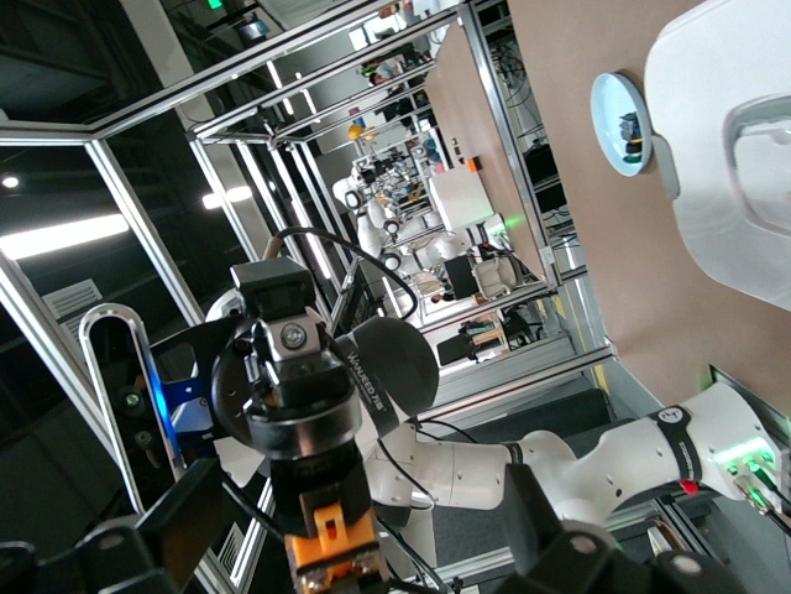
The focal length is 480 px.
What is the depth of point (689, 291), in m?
0.85
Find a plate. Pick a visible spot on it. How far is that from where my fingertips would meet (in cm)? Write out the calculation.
Where the fingertips would meet: pixel (367, 473), depth ~ 16.4 cm
Plate: pixel (616, 98), depth ~ 81.9 cm
Ahead = object depth - fingertip depth = 81.9 - 16.4 = 65.5 cm
Right of the fingertips ~ 38.6 cm
Down from the fingertips ~ -40.6 cm
Distance = sqrt(ahead**2 + right**2 + down**2) = sqrt(65.5**2 + 38.6**2 + (-40.6)**2) = 86.2 cm
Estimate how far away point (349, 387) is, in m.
0.20
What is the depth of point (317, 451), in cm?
18.9
